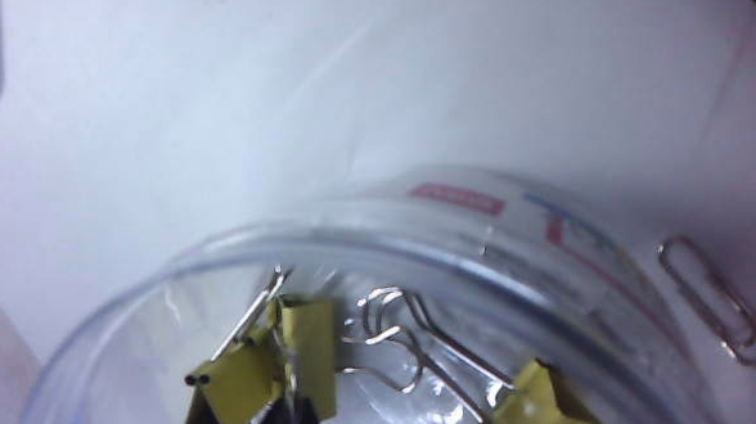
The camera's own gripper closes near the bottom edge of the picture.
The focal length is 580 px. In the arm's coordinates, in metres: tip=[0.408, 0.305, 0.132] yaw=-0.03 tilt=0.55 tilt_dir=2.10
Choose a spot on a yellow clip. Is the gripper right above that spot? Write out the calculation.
Yellow clip: at (234, 386)
Where the gripper would land: (367, 331)
Offset right in the image ≈ -0.024 m
Offset up in the image ≈ -0.010 m
Image right, in the arm's axes = (cos(yaw), sin(yaw)) = (cos(-0.03), sin(-0.03)) = (1.000, -0.030)
Image up, in the arm's axes = (-sin(yaw), cos(yaw)) = (0.030, 1.000)
Move = offset right × image right + offset up × image up = -0.024 × (1.000, -0.030) + (-0.010) × (0.030, 1.000) = (-0.024, -0.009) m
New position = tip + move = (0.408, 0.305) + (-0.024, -0.009) = (0.384, 0.296) m
Distance to move = √((-0.024)² + (-0.009)²) = 0.026 m
Lined up (within 0.02 m)? 0.026 ≥ 0.02, so no
